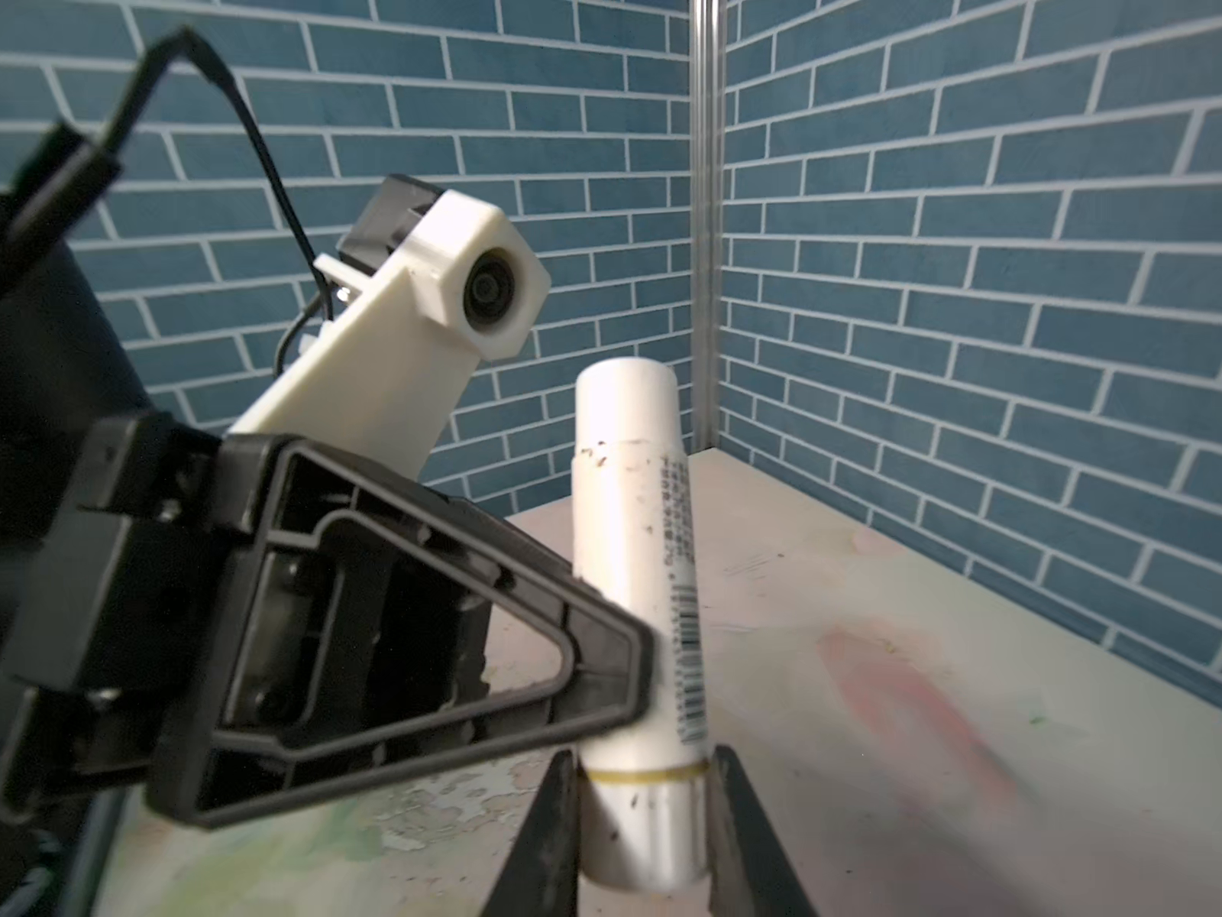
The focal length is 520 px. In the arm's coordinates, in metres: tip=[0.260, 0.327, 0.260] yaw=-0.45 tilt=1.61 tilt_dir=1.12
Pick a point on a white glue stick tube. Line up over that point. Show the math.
White glue stick tube: at (643, 788)
Going straight down, the gripper lands at: (632, 776)
Gap right in the picture: about 0.002 m
Gap up in the picture: about -0.006 m
Picture right, in the arm's axes = (cos(yaw), sin(yaw)) = (cos(-0.45), sin(-0.45)) = (0.900, -0.435)
Picture up, in the arm's axes = (-sin(yaw), cos(yaw)) = (0.435, 0.900)
Move = gap right * picture right + gap up * picture up = 0.002 * (0.900, -0.435) + (-0.006) * (0.435, 0.900) = (-0.001, -0.006) m
Goal = tip + move = (0.260, 0.327) + (-0.001, -0.006) = (0.259, 0.321) m
Length of the move = sqrt((-0.001)^2 + (-0.006)^2) = 0.006 m
Lined up already (within 0.02 m)? 0.006 < 0.02, so yes
